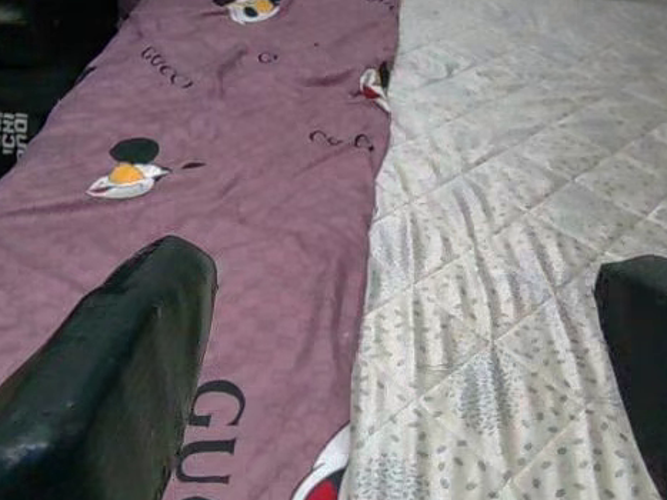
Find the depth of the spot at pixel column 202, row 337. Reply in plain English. 3.8 in from the camera.
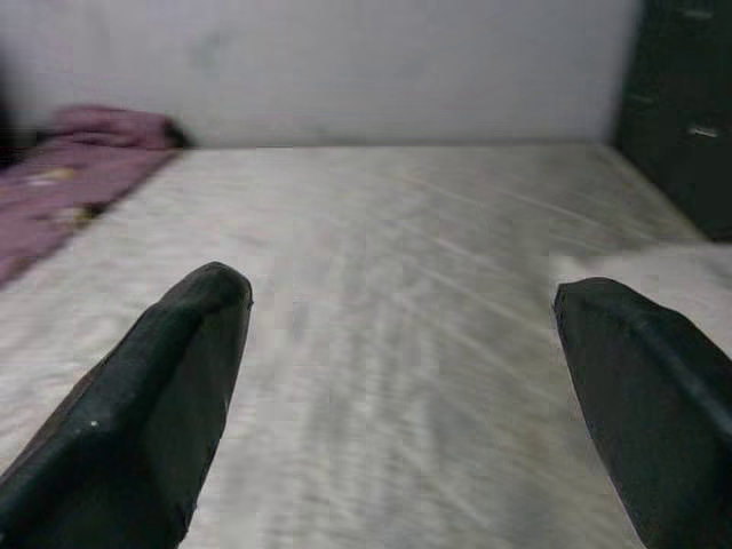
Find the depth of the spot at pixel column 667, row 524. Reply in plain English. 2.7 in from the camera.
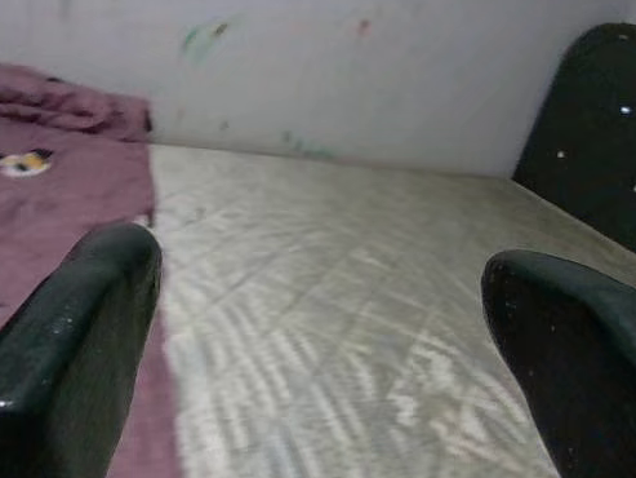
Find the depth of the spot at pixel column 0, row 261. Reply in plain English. 28.6 in from the camera.
